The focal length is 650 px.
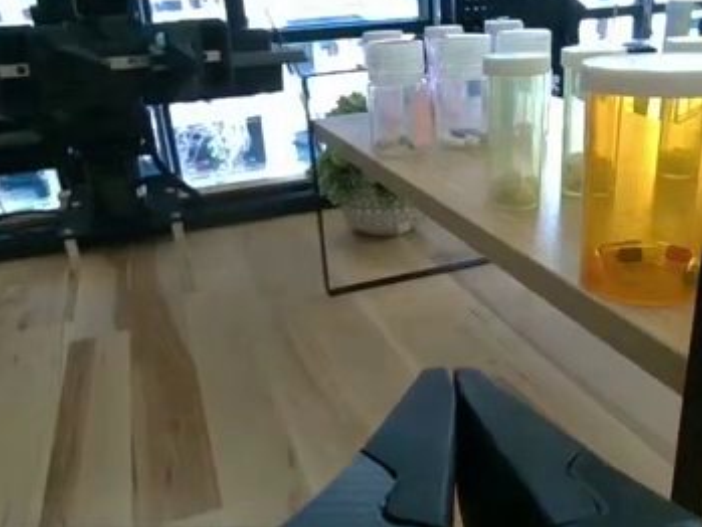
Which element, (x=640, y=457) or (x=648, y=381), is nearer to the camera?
(x=640, y=457)

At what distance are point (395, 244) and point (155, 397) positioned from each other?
0.969ft

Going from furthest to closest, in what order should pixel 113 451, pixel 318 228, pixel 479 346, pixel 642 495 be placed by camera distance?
pixel 318 228, pixel 479 346, pixel 113 451, pixel 642 495

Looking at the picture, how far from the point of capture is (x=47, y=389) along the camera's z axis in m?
0.449

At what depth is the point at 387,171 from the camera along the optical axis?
1.159ft

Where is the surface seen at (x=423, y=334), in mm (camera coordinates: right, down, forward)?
(54, 52, 475)

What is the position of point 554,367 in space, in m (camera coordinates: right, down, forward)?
(0.135, 0.069, 0.423)

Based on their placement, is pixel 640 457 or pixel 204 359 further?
pixel 204 359

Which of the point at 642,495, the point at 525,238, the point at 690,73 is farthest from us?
the point at 525,238

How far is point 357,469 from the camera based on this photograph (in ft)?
0.228

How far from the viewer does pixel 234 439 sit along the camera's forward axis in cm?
38.0

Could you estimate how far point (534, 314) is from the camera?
0.491 metres

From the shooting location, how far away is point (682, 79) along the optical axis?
0.160 meters

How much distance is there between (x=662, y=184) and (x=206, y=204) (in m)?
0.637

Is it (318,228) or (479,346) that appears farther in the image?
(318,228)

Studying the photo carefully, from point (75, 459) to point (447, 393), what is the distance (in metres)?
0.342

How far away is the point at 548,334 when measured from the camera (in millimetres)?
460

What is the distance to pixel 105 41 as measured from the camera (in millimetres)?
528

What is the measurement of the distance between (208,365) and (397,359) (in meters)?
0.132

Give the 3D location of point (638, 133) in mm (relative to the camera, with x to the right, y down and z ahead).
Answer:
(77, -35, 171)

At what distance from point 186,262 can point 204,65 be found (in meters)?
0.189

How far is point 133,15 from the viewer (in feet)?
1.857

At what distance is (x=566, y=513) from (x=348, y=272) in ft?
1.748
